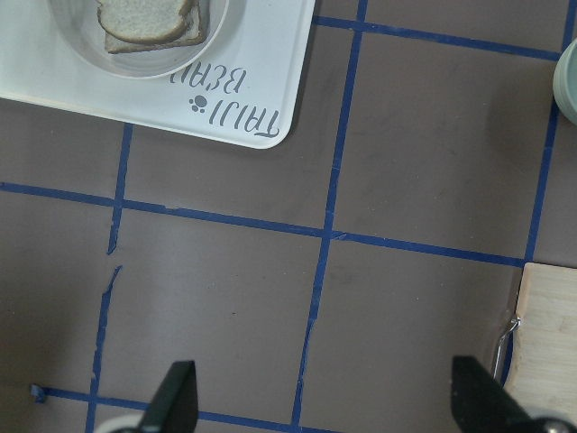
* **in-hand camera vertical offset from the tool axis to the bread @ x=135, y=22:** 23.7 cm up
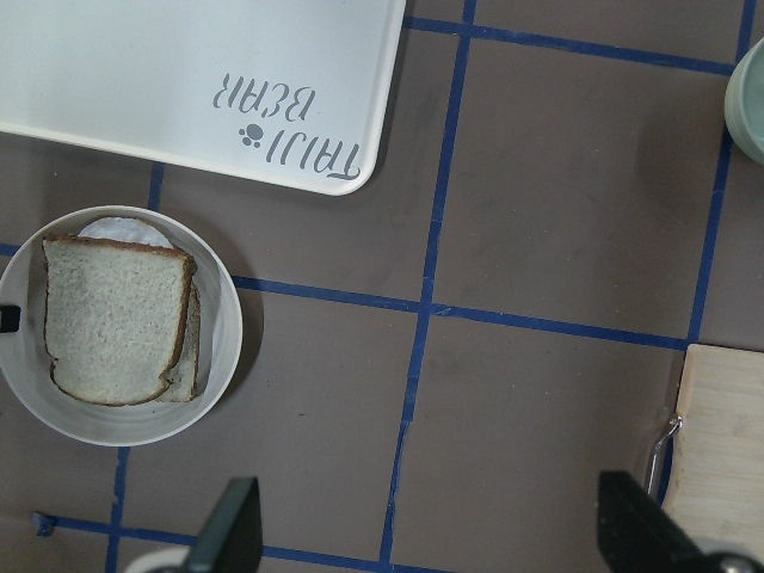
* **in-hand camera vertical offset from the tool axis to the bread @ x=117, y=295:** 2.4 cm up
